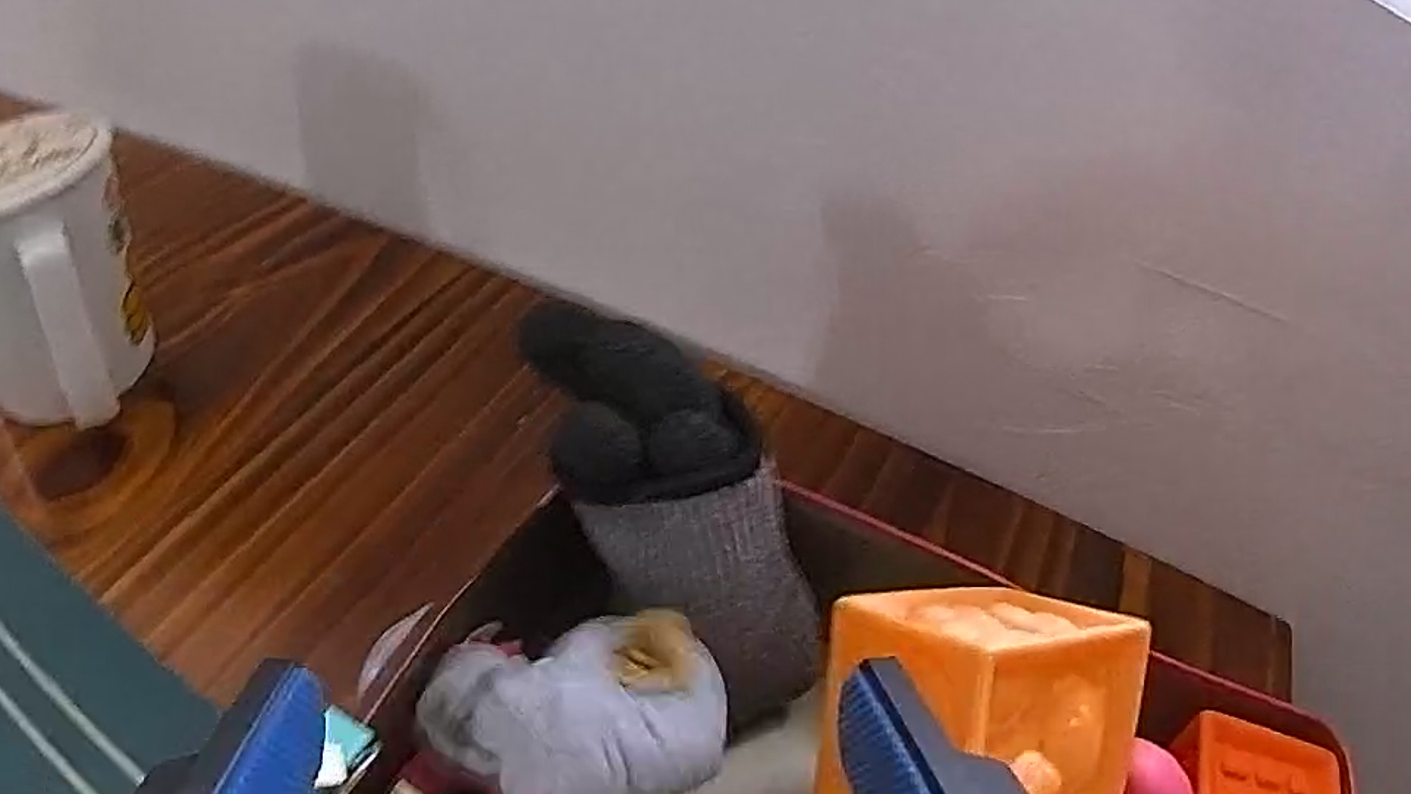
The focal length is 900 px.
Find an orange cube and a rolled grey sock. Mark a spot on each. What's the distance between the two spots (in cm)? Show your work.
Orange cube: pixel (993, 693), depth ≈ 15.4 cm
Rolled grey sock: pixel (583, 715), depth ≈ 18.2 cm
Difference in the image plane ≈ 7.9 cm
Depth difference = 18.2 - 15.4 = 2.8 cm
Distance = sqrt(difference in the image plane^2 + depth difference^2) = sqrt(7.9^2 + 2.8^2) = 8.4 cm
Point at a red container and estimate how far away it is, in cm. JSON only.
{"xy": [1326, 730], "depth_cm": 17.8}
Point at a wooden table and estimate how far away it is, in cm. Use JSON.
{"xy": [304, 399], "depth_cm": 34.4}
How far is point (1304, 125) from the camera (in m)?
0.193
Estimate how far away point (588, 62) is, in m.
0.329
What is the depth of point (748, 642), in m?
0.223
